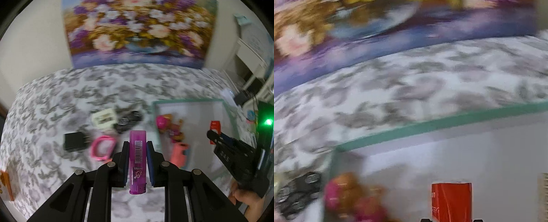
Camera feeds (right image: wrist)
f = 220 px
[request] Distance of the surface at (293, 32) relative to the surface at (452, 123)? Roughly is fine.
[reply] 36 centimetres
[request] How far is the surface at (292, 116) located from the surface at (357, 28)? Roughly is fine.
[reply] 19 centimetres
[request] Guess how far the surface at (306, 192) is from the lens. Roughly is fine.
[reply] 22 centimetres
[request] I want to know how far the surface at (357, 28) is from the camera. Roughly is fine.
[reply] 37 centimetres
